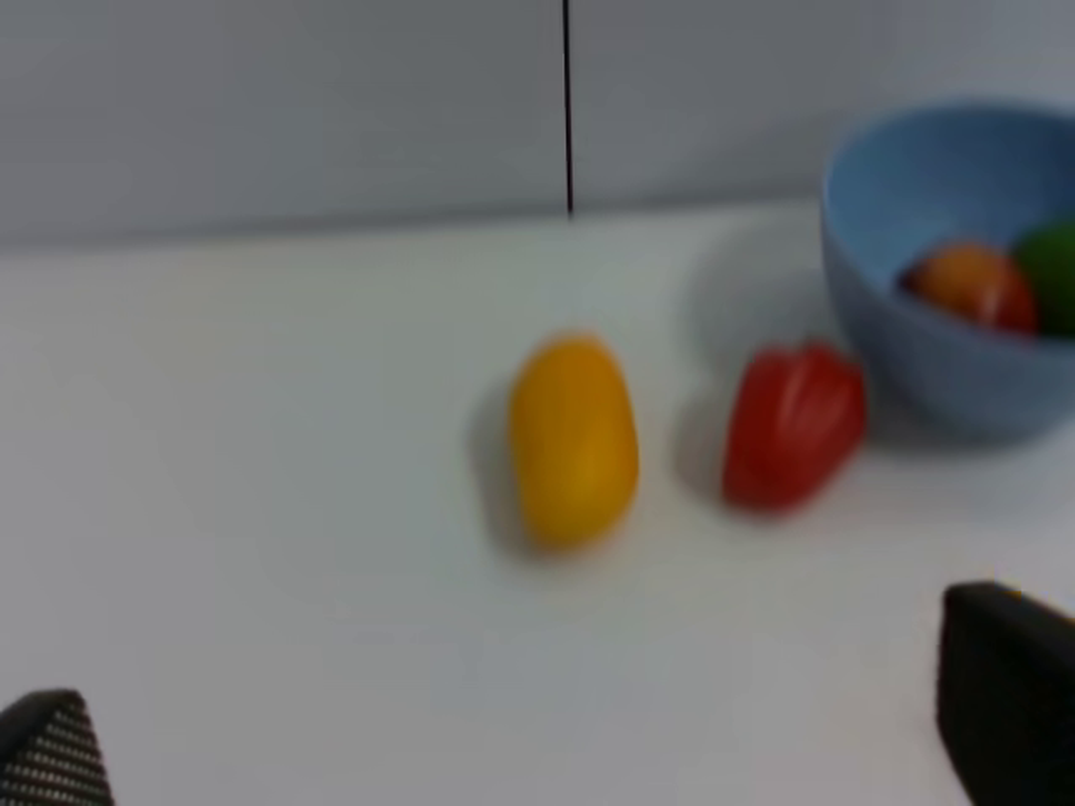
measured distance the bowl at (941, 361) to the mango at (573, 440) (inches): 6
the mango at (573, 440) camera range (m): 0.42
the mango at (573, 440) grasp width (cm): 6
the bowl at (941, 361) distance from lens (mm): 420
